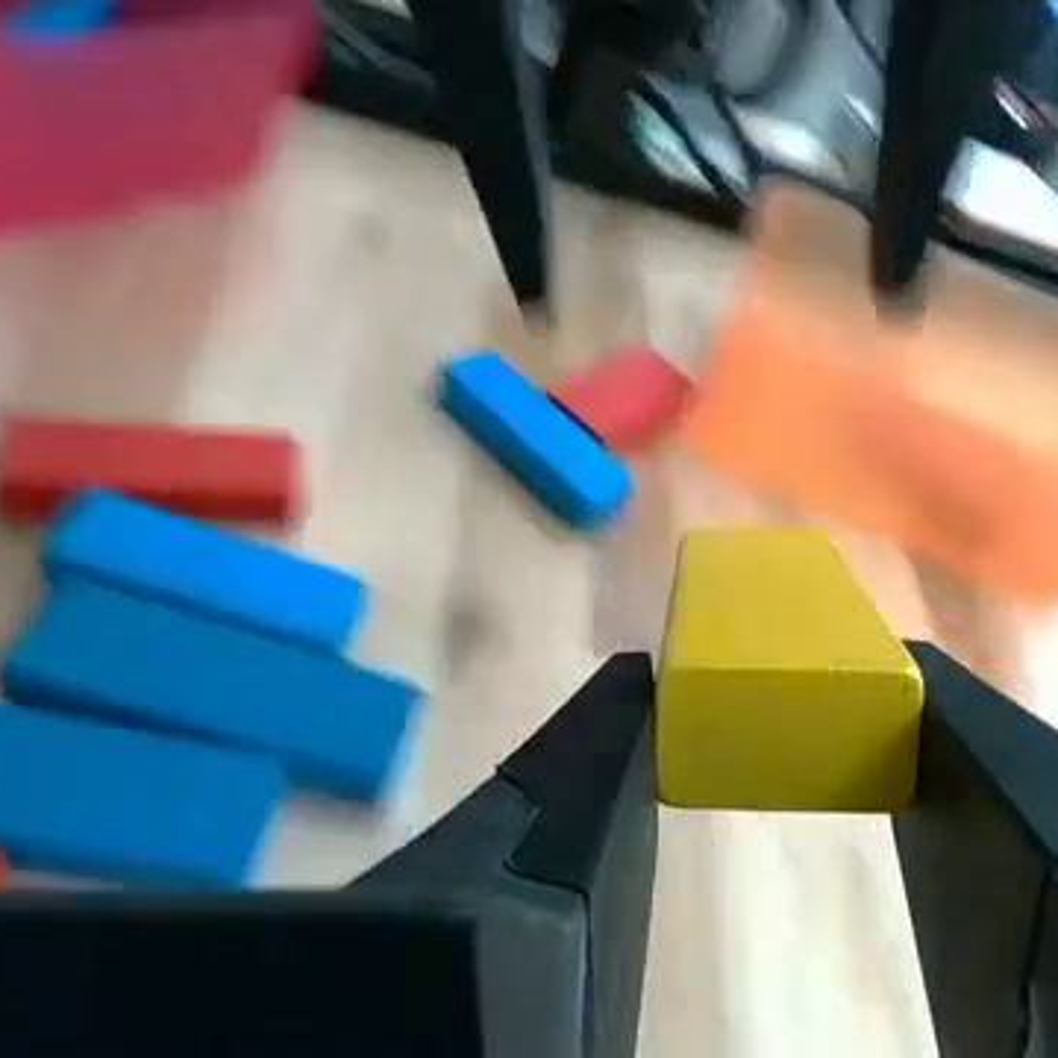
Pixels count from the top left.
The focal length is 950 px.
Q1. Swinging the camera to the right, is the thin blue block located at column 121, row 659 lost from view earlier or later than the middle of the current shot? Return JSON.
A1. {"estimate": "earlier"}

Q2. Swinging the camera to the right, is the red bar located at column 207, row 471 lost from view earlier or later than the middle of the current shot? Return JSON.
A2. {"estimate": "earlier"}

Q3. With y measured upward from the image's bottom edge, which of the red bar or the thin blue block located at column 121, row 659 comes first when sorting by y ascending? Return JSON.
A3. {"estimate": "the thin blue block"}

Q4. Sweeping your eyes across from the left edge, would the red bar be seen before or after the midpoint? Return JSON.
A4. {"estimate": "before"}

